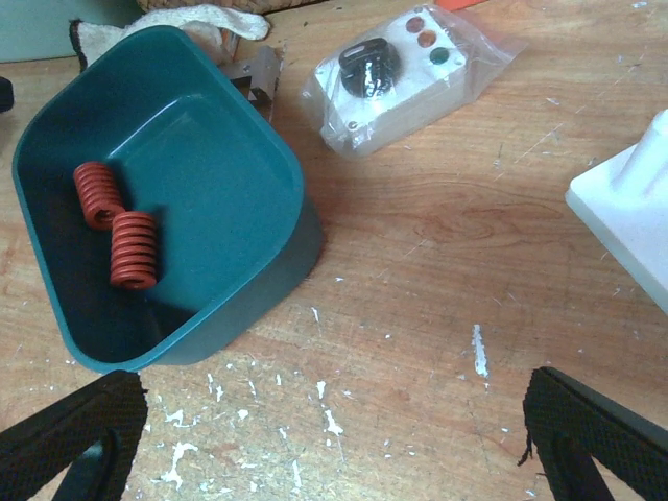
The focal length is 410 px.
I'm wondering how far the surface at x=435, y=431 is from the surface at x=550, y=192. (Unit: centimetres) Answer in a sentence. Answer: They're about 14.8 centimeters apart.
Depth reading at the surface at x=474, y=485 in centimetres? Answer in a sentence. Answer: The surface at x=474, y=485 sits about 19.4 centimeters away.
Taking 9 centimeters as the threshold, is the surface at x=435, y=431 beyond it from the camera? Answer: Yes.
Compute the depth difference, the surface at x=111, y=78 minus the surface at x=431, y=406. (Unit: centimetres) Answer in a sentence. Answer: The gap is 10.9 centimeters.
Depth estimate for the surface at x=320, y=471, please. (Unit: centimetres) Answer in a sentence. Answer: The surface at x=320, y=471 sits about 21.8 centimeters away.
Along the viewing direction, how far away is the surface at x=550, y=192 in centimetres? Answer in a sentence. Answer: It's about 23.3 centimeters away.
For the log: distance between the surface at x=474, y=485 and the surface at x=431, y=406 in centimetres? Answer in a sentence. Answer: I get 4.0 centimeters.
